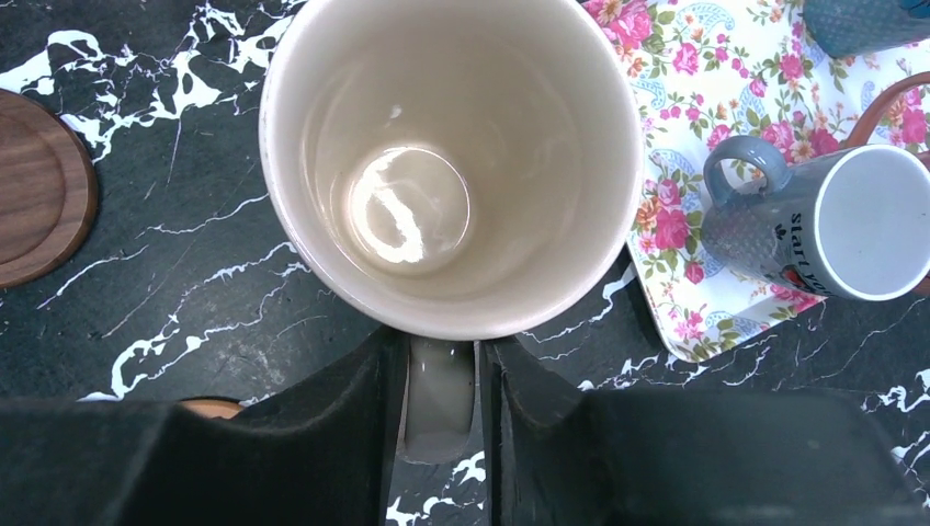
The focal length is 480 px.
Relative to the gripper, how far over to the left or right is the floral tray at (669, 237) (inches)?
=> 5.2 in to the right
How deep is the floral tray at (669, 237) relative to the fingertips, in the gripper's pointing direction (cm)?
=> approximately 11.2 cm
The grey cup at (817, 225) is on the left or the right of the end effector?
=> right
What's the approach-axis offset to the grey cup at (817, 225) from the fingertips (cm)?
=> approximately 5.8 cm
